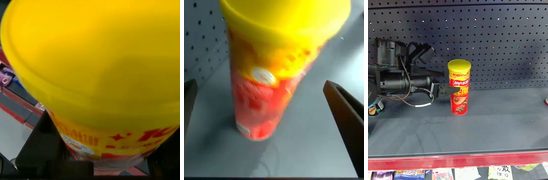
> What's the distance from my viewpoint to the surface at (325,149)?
about 25.9 cm
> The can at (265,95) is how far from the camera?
about 13.0 cm
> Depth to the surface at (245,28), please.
about 8.0 cm
